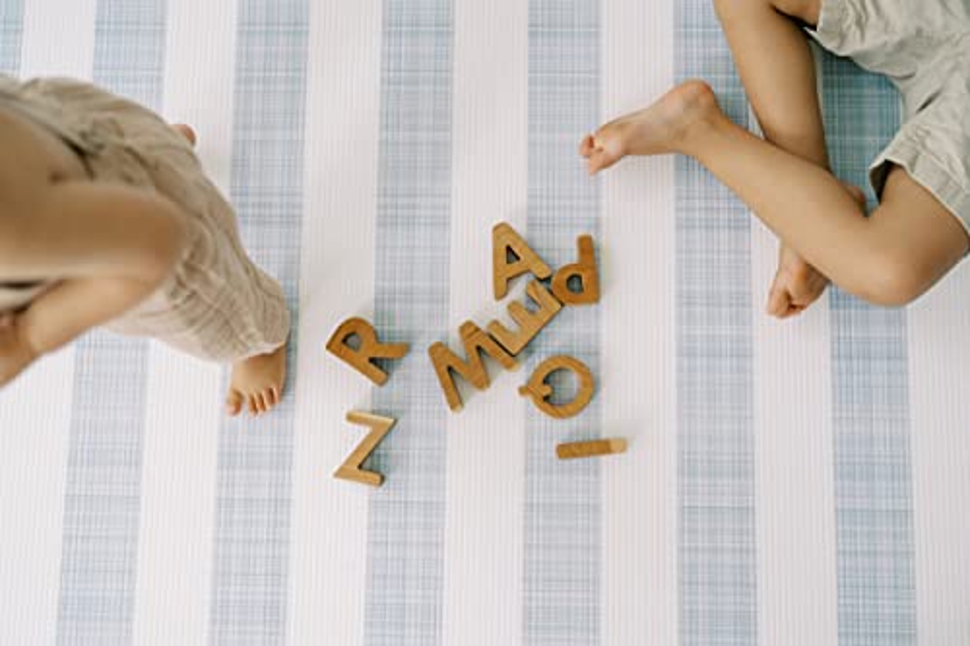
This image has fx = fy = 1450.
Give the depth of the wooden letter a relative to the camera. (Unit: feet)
5.5
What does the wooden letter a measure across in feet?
0.2
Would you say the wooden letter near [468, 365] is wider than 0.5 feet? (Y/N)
N
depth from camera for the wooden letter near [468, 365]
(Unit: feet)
5.5
